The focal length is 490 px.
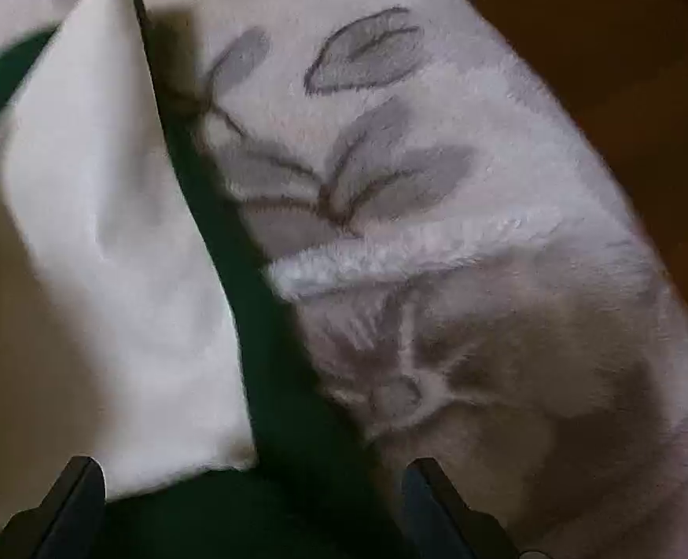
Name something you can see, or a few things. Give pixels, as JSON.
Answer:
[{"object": "cream sleeve", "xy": [115, 273]}]

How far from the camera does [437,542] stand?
0.09 meters

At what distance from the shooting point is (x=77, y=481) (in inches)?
3.33

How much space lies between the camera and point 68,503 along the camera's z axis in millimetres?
77

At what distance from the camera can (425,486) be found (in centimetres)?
9.7

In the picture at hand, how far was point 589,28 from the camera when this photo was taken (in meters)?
0.55
